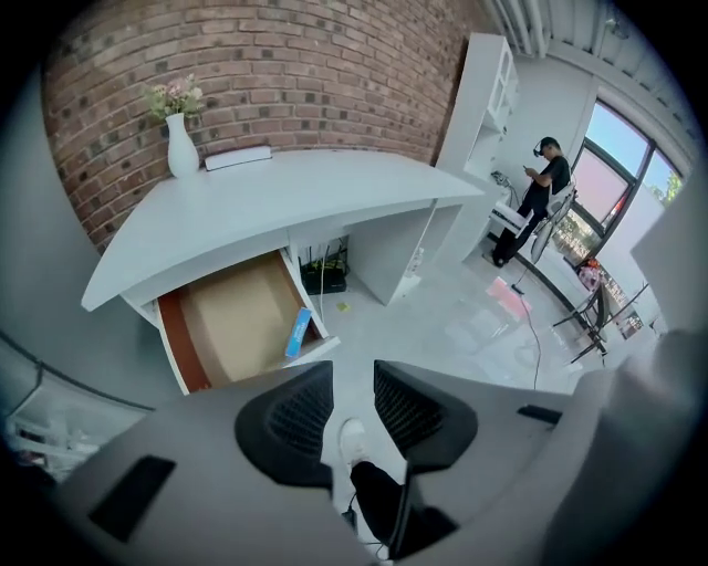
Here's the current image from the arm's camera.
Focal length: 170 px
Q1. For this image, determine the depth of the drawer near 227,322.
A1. 37.4 cm

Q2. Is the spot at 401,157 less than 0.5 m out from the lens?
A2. no

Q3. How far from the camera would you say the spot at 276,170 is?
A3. 43.1 cm

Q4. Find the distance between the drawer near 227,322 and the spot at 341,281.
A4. 85.3 cm

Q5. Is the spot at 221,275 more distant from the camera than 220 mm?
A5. yes

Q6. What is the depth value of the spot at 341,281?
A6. 118.6 cm

